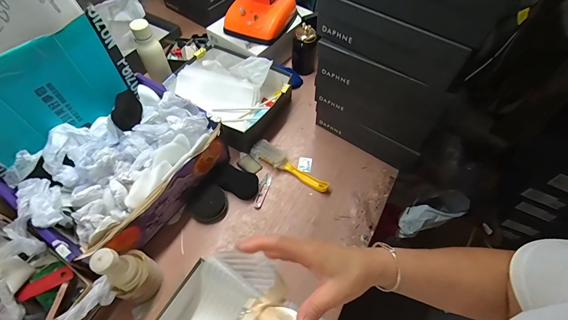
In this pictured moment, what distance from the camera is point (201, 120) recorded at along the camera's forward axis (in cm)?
68.3

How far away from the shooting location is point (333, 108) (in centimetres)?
77.0

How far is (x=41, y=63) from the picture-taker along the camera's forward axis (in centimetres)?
57.2

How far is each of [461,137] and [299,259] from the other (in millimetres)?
1112

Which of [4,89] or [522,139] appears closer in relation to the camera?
[4,89]

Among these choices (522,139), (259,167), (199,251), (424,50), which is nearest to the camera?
(424,50)

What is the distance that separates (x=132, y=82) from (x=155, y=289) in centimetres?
50.7

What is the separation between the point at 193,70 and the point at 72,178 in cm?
43.5

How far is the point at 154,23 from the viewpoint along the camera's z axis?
1115 mm

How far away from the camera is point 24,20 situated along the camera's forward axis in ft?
1.726

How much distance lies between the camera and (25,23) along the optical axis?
0.529 metres

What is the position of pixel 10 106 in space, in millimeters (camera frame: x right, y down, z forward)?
(-529, -103, 573)

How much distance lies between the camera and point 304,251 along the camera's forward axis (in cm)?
32.1

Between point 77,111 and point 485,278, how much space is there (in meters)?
0.820

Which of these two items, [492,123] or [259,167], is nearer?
[259,167]

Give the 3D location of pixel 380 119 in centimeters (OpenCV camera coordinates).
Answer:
(23.8, -10.0, 73.0)

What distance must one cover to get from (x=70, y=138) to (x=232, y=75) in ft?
1.442

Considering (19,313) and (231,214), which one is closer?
(19,313)

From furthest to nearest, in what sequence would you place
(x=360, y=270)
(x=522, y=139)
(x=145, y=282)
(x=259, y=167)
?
(x=522, y=139), (x=259, y=167), (x=145, y=282), (x=360, y=270)

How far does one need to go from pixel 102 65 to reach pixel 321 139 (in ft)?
1.851

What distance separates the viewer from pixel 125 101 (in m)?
0.707

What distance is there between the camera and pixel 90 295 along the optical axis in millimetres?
526

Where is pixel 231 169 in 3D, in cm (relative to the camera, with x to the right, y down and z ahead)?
(-13.6, 2.5, 77.2)
